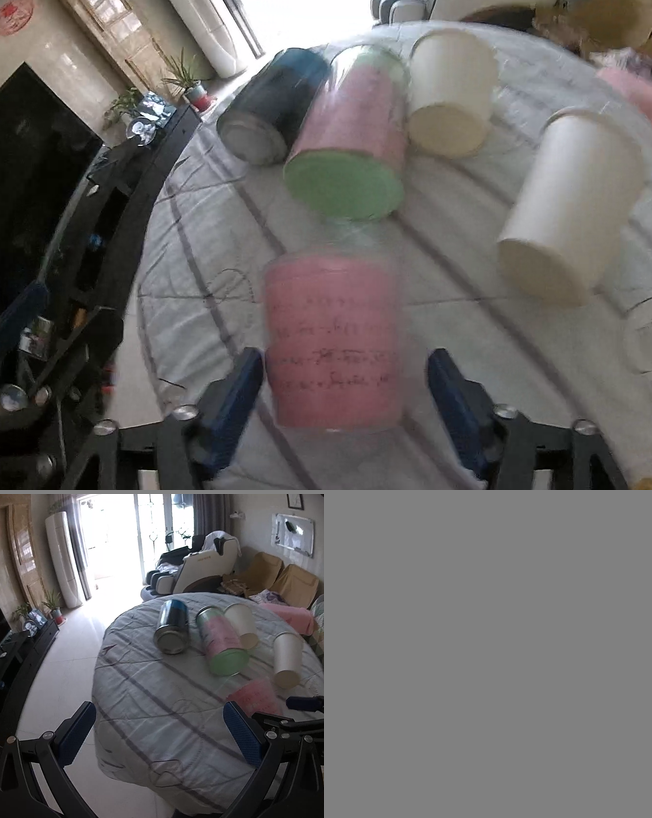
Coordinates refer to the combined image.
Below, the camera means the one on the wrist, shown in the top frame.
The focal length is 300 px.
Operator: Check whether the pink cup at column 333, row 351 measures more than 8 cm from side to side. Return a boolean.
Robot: false
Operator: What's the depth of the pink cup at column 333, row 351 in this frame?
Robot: Close to 9.2 cm.
